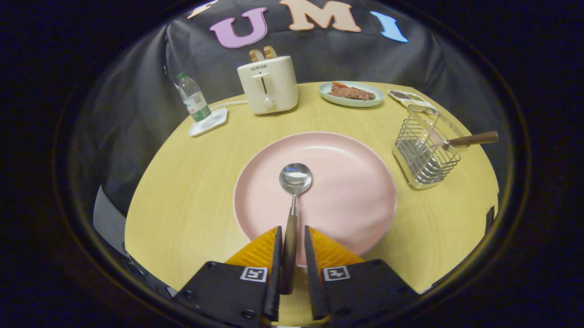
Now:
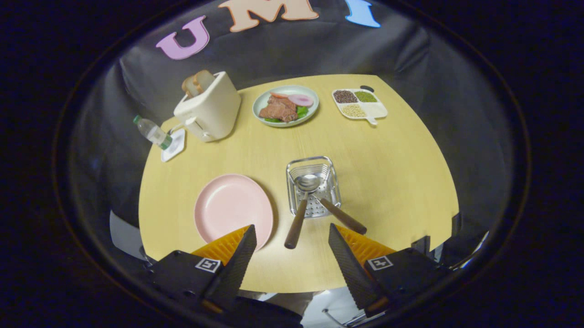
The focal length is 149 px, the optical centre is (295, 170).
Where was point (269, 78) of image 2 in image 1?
[320, 79]
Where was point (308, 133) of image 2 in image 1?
[383, 115]
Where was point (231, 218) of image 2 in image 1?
[305, 197]
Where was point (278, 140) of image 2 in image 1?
[356, 117]
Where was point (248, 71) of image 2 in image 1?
[301, 69]
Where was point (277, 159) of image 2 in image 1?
[361, 131]
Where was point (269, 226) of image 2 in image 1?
[379, 200]
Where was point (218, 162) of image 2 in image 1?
[279, 131]
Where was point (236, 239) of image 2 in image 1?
on the gripper
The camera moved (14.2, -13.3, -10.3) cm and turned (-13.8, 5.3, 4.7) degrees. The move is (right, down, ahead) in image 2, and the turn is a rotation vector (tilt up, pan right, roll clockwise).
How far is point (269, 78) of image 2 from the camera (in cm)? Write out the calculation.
Same point in image 1: (320, 79)
Lens distortion: too large to triangulate
Estimated depth ≈ 54.3 cm
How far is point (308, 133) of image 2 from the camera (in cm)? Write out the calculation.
Same point in image 1: (383, 115)
Lens distortion: too large to triangulate
Estimated depth ≈ 37.4 cm
